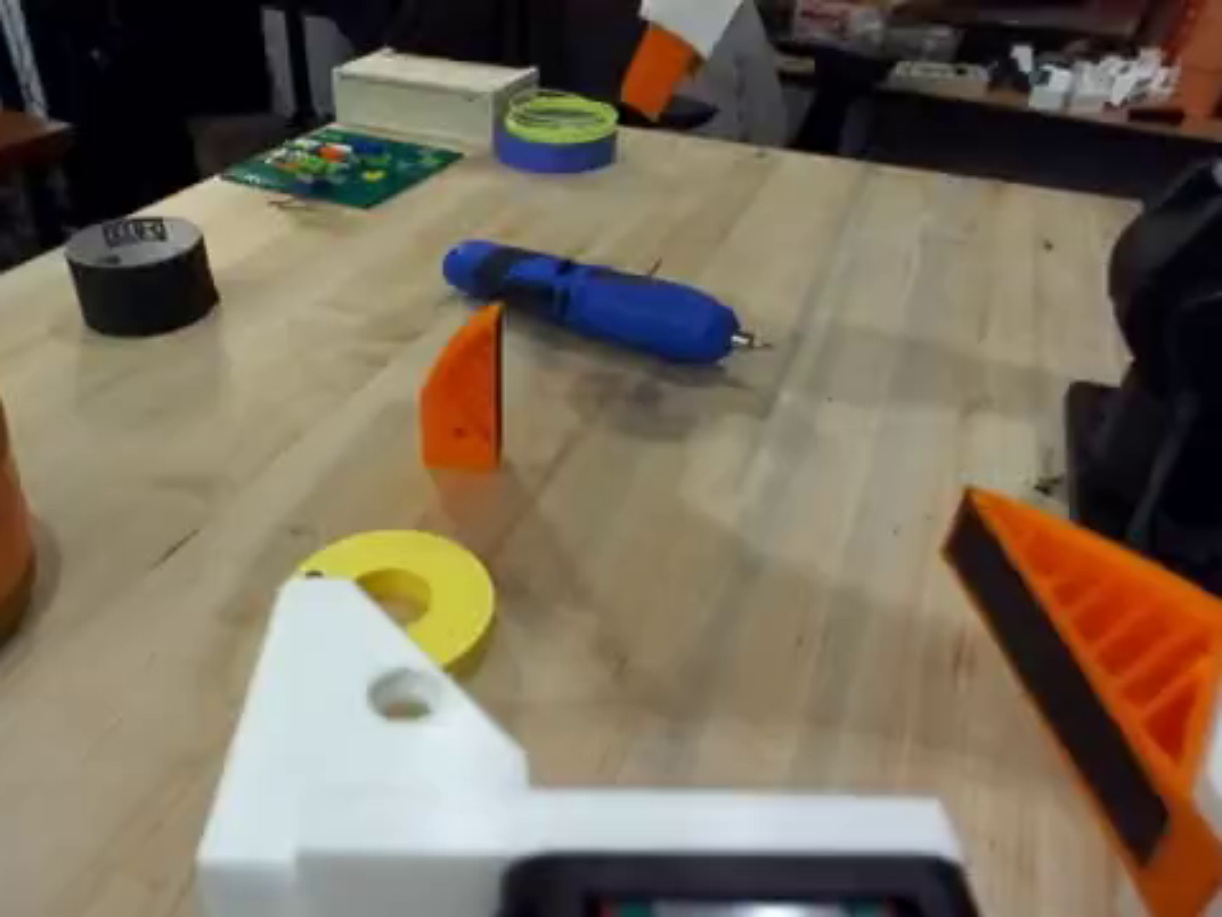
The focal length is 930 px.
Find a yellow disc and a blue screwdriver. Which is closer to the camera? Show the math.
Yellow disc: at (423, 576), depth ≈ 39.3 cm
Blue screwdriver: at (645, 314), depth ≈ 55.6 cm
Depths: 39.3 < 55.6
Closer: yellow disc
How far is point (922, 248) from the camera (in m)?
0.726
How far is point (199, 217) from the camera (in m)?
0.762
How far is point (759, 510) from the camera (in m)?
0.459
